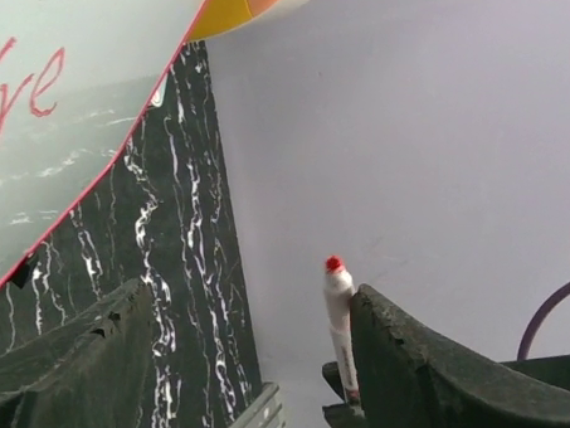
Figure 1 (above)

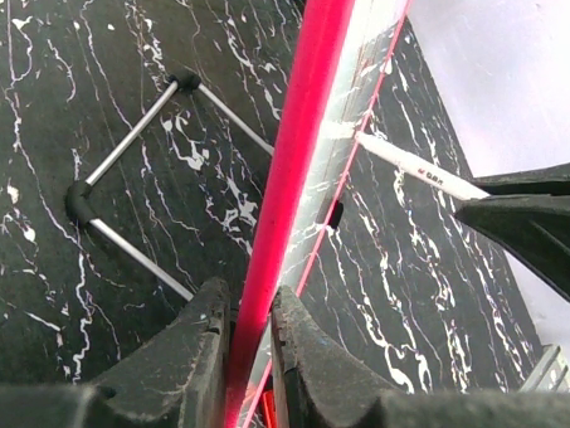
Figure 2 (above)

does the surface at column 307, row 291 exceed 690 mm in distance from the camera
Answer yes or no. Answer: no
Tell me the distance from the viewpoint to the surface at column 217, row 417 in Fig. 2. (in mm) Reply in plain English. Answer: 102 mm.
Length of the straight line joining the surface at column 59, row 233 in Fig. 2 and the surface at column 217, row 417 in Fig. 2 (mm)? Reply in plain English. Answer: The distance is about 204 mm.
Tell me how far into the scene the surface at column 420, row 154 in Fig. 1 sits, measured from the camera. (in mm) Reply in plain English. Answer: It's about 738 mm away.
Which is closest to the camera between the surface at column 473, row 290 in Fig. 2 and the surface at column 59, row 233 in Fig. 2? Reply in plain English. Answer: The surface at column 59, row 233 in Fig. 2 is the nearer one.
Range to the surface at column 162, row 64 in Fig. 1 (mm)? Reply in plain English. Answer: That's 407 mm.
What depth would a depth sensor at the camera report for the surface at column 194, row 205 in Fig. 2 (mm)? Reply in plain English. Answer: It's about 356 mm away.
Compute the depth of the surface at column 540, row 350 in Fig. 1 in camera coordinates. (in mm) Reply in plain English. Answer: That's 706 mm.
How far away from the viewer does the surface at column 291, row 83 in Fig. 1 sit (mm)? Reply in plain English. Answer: Roughly 785 mm.
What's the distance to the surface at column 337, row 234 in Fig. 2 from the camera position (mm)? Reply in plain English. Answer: The depth is 475 mm.
